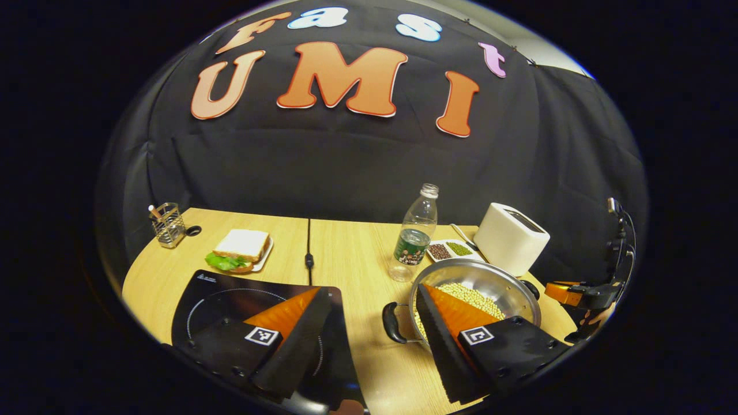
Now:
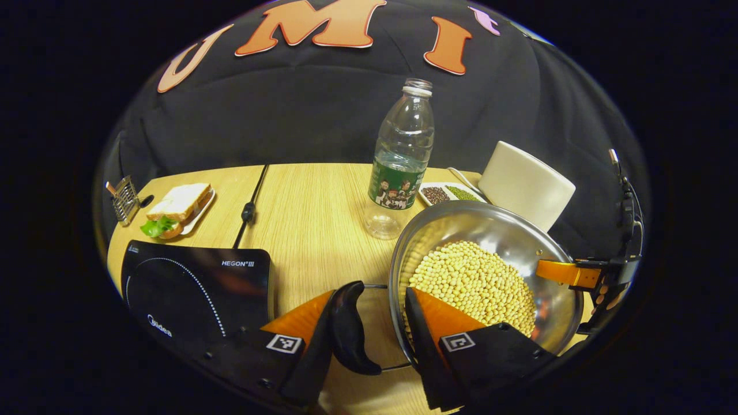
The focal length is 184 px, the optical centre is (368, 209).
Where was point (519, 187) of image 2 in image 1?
[500, 241]
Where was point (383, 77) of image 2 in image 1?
[403, 146]
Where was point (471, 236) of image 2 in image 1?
[460, 280]
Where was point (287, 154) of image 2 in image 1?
[324, 209]
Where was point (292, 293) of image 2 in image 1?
[346, 313]
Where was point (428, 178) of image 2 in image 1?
[434, 236]
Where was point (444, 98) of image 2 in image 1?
[450, 163]
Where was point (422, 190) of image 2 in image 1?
[428, 248]
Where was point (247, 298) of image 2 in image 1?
[327, 315]
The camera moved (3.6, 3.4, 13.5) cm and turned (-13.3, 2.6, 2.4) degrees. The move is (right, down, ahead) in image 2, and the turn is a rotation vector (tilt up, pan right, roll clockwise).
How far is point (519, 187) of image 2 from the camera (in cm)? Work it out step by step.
Same point in image 1: (500, 241)
Lens distortion: too large to triangulate
Depth by eye ~ 24.7 cm
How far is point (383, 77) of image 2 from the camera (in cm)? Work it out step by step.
Same point in image 1: (403, 146)
Lens distortion: too large to triangulate
Depth by eye ~ 32.2 cm
